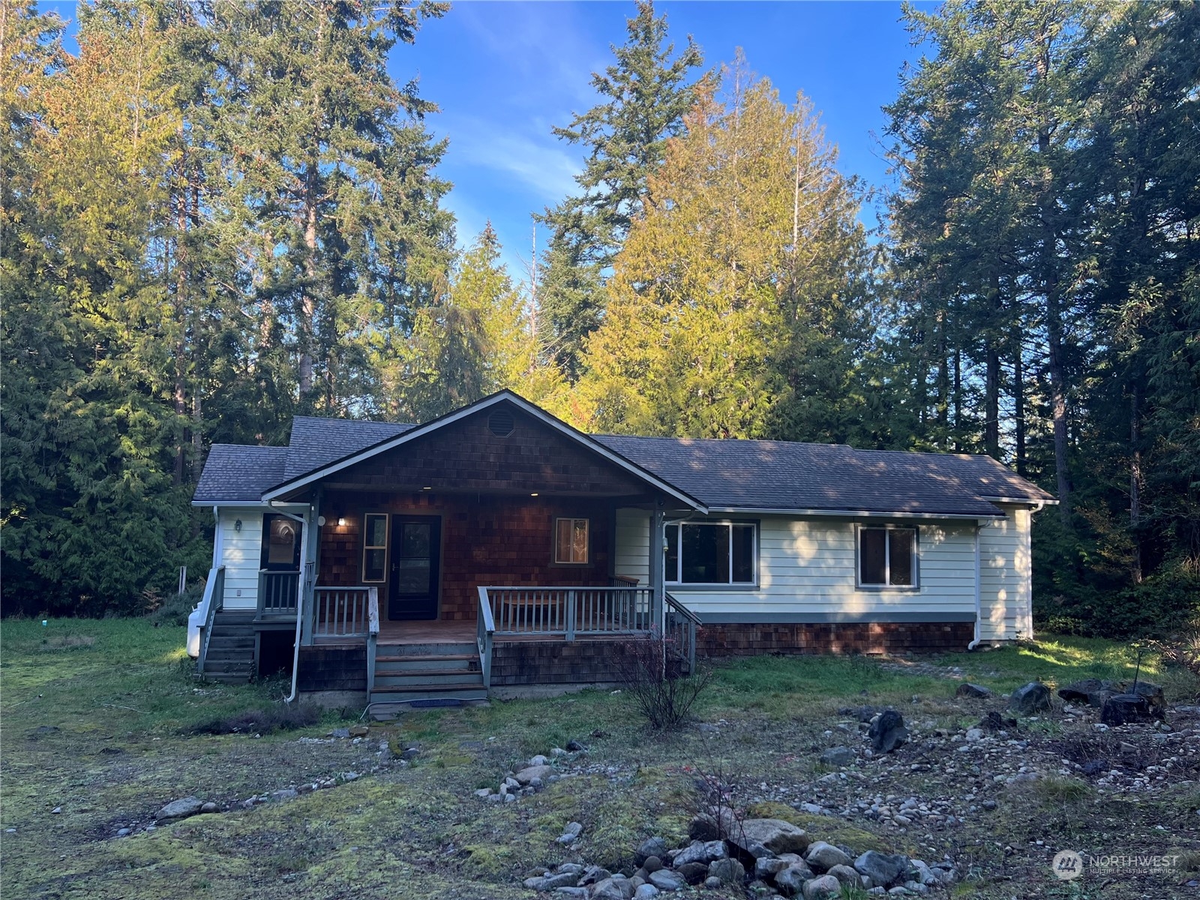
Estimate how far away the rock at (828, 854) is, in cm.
490.6
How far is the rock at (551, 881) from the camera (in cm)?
491.8
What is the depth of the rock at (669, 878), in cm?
482.0
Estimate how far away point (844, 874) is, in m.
4.68
